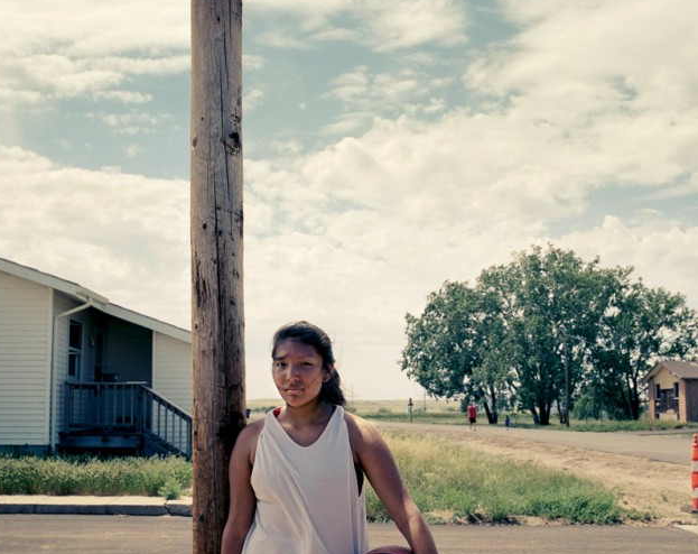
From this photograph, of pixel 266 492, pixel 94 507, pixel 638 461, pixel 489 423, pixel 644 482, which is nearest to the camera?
pixel 266 492

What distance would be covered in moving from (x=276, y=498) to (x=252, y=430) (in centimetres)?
29

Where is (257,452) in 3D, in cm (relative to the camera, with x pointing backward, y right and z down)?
(-304, -33, 63)

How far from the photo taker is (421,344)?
255 ft

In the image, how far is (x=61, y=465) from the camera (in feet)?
49.5

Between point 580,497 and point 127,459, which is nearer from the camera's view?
point 580,497

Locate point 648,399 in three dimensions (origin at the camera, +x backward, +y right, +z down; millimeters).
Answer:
(-70064, 24433, 10056)

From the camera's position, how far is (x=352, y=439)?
3029 millimetres

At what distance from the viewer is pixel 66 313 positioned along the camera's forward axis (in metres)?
19.1

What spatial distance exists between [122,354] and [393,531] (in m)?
14.2

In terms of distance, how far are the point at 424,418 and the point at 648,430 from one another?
1120 inches

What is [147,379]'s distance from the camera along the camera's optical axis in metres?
22.8

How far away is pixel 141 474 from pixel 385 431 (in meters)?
21.9

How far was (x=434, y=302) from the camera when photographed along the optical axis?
77.0 meters

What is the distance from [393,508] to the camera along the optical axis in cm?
299

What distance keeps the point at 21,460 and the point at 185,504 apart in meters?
5.09

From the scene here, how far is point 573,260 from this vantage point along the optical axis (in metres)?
69.5

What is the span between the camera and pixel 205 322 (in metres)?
3.50

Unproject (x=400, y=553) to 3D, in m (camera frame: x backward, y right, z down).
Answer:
(-2.96, 0.18, 0.97)

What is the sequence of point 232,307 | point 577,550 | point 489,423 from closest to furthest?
point 232,307
point 577,550
point 489,423

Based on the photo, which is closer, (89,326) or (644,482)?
(644,482)

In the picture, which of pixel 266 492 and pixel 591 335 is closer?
pixel 266 492

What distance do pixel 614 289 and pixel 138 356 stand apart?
5289 cm
